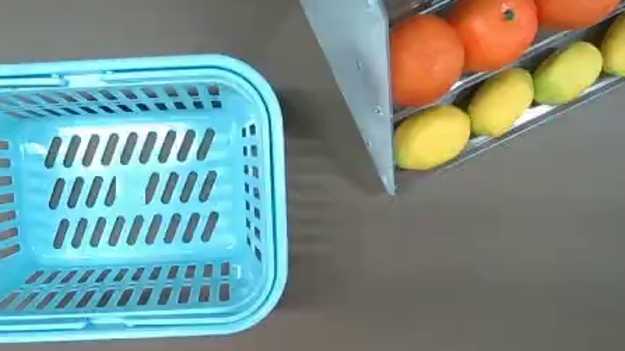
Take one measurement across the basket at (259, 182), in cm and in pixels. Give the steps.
Actual size ≈ 23.2 cm
Edge pixels: (85, 61), (96, 339)
Apparent size = √((96 - 85)² + (339 - 61)²) = 278 px
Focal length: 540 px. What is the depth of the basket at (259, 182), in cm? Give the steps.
Distance = focal length × actual size / apparent size = 540 × 23.2 / 278 = 45.1 cm
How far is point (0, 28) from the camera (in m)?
0.598
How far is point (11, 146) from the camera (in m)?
0.603
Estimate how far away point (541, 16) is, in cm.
46.8
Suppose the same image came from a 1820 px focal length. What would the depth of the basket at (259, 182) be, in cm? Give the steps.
Distance = focal length × actual size / apparent size = 1820 × 23.2 / 278 = 151.9 cm
